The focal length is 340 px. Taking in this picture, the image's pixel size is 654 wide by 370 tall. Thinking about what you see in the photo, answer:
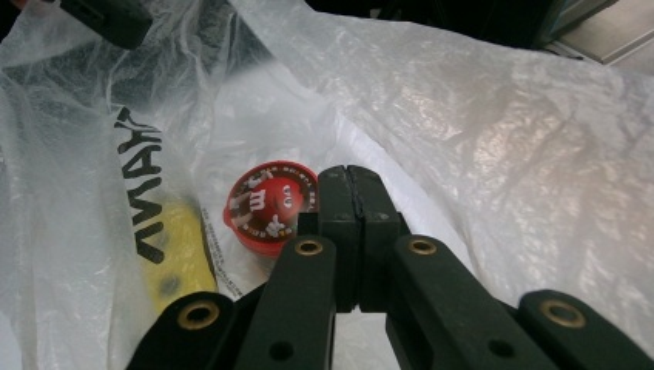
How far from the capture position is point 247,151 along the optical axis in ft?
1.099

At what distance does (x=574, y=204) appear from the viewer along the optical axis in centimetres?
28.5

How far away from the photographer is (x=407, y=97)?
0.369m

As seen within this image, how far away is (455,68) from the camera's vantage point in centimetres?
39.6

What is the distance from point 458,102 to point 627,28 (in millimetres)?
1567

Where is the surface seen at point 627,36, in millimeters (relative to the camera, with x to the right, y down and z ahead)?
(1202, -597, 1328)

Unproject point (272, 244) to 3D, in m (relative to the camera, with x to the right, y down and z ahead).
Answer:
(-0.031, 0.035, 0.198)

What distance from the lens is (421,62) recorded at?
40.4 cm

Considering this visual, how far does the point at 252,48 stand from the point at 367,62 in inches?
5.73

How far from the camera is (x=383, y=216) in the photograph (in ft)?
0.267

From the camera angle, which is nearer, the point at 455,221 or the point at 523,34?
the point at 455,221

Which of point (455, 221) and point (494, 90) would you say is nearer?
point (455, 221)

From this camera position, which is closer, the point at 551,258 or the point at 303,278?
the point at 303,278

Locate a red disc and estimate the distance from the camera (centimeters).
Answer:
(270, 204), 21.0 centimeters

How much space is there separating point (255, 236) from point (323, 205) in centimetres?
12.3

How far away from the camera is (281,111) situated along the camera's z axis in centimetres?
37.2

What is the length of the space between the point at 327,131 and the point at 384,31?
19.0 centimetres

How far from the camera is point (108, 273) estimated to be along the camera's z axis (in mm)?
270
